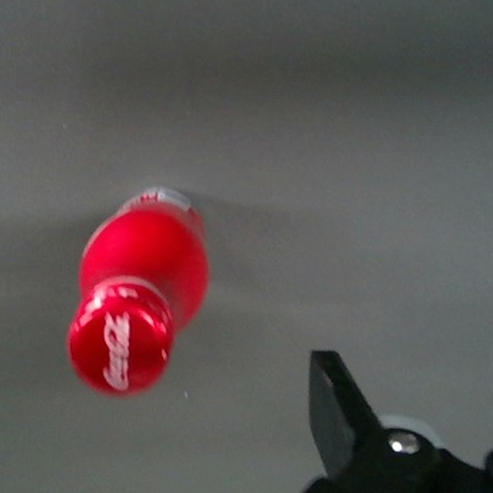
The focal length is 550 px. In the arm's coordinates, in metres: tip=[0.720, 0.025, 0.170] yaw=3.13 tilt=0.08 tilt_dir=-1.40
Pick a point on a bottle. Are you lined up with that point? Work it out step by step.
Bottle: at (145, 257)
Going straight down, the gripper lands at: (140, 361)
Offset right in the picture ≈ 0.000 m
Offset up in the picture ≈ 0.023 m
Picture right, in the arm's axes = (cos(yaw), sin(yaw)) = (cos(3.13), sin(3.13)) = (-1.000, 0.012)
Picture up, in the arm's axes = (-sin(yaw), cos(yaw)) = (-0.012, -1.000)
Move = offset right * picture right + offset up * picture up = 0.000 * (-1.000, 0.012) + 0.023 * (-0.012, -1.000) = (0.000, -0.023) m
Target = tip + move = (0.720, 0.025) + (0.000, -0.023) = (0.720, 0.002) m
Length of the move = sqrt(0.000^2 + (-0.023)^2) = 0.023 m
Lined up (within 0.02 m)? 0.023 >= 0.02, so no
